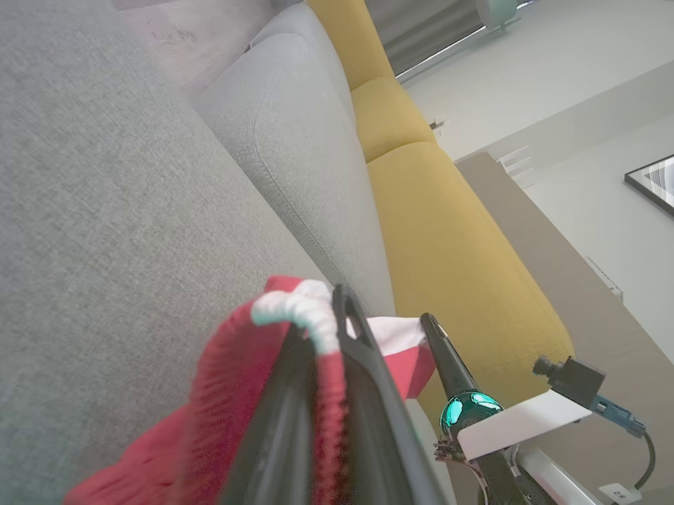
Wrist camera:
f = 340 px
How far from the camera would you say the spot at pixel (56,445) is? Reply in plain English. Maybe 8.7 centimetres.
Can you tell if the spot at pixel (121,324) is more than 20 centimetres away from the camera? no
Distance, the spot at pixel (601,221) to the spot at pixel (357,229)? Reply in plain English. ~137.2 centimetres
